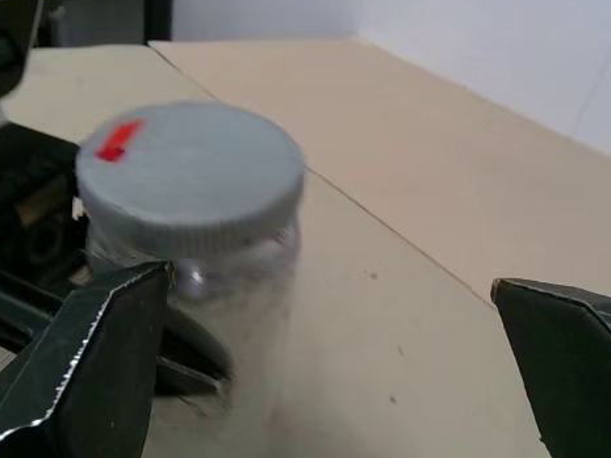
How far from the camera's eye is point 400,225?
1.400 feet

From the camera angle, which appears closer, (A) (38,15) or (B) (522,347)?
(B) (522,347)

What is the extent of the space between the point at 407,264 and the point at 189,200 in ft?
0.95

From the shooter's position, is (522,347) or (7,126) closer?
(522,347)

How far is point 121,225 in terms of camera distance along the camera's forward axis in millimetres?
111

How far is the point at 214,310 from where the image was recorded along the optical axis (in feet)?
0.40

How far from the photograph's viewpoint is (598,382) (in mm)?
71

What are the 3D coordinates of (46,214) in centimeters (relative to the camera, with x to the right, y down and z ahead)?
(-7.6, -0.4, 14.9)

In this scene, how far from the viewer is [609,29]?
64.3cm

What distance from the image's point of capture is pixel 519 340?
93 millimetres

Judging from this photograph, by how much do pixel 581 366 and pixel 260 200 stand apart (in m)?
0.07

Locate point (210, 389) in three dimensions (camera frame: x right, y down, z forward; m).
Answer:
(-0.025, 0.042, 0.135)

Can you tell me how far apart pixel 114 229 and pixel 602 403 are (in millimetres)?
97

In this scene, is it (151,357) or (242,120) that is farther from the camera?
(242,120)

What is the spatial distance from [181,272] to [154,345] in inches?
1.11

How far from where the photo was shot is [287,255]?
0.430 ft

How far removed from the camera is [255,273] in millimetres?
122

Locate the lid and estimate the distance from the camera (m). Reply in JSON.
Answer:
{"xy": [193, 172], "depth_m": 0.118}
